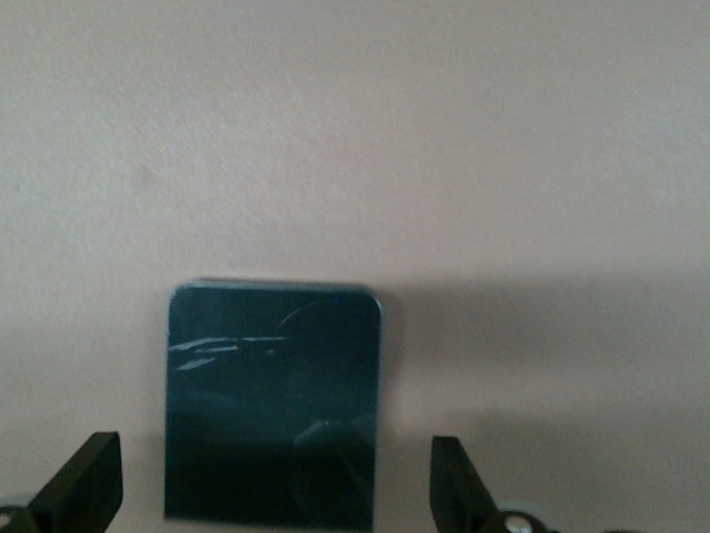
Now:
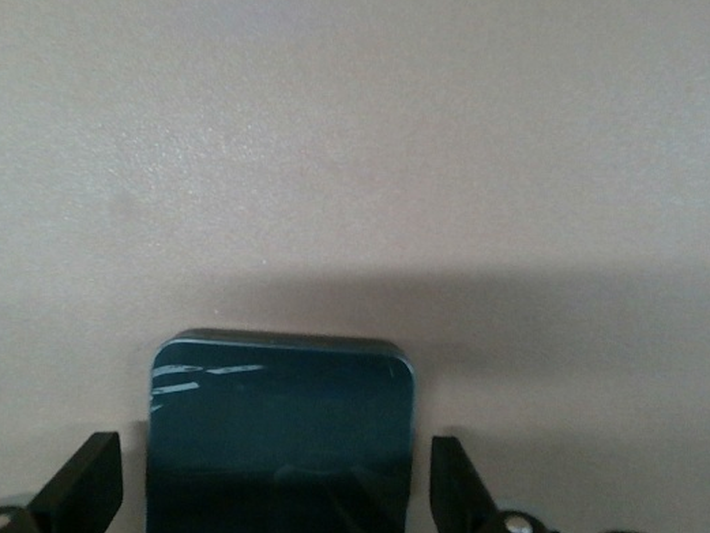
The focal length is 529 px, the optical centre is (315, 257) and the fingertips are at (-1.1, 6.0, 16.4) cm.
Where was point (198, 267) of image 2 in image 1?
[204, 228]
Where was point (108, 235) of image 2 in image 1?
[129, 202]
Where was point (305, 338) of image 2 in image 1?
[295, 283]
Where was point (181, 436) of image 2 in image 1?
[194, 383]
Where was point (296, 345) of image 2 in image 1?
[286, 287]
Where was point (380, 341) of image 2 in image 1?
[357, 285]
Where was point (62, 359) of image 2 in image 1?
[92, 307]
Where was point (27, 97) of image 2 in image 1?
[61, 90]
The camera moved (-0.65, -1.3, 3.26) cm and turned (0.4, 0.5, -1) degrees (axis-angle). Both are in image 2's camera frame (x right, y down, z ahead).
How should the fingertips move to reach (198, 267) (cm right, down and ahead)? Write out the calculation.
Same point in image 1: (204, 228)
Lens distortion: small
With the camera's turn undone = (204, 228) rotated by (-0.4, -0.5, 1) degrees = (200, 230)
Shift in y = 230 - 267 = -37 px
Pixels from centre = 230 - 257 = -27 px
Depth = (focal length * move down - pixels from centre * move ahead) / shift = (529 * (-1.3) - (-27) * 3.26) / (-37) = (-687.7 - (-88.02)) / (-37) = -599.68 / (-37) = 16.2 cm
Right of the camera = (x - centre x) * depth / focal length = (198 - 315) * 16.2 / 529 = -3.6 cm
Down from the camera = (y - centre y) * depth / focal length = (267 - 257) * 16.2 / 529 = 0.3 cm
Offset = (right, down, depth) - fingertips = (-3.6, 0.3, 16.2) - (-1.1, 6.0, 16.4) = (-2.5, -5.7, -0.2) cm
Between the fingers? no
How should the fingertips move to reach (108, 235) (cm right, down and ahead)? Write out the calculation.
Same point in image 1: (129, 202)
Lens distortion: small
With the camera's turn undone = (129, 202) rotated by (-0.4, -0.5, 1) degrees = (125, 202)
Shift in y = 202 - 235 = -33 px
Pixels from centre = 202 - 257 = -55 px
Depth = (focal length * move down - pixels from centre * move ahead) / shift = (529 * (-1.3) - (-55) * 3.26) / (-33) = (-687.7 - (-179.3)) / (-33) = -508.4 / (-33) = 15.4 cm
Right of the camera = (x - centre x) * depth / focal length = (108 - 315) * 15.4 / 529 = -6.0 cm
Down from the camera = (y - centre y) * depth / focal length = (235 - 257) * 15.4 / 529 = -0.6 cm
Offset = (right, down, depth) - fingertips = (-6.0, -0.6, 15.4) - (-1.1, 6.0, 16.4) = (-4.9, -6.6, -1.0) cm
Between the fingers? no
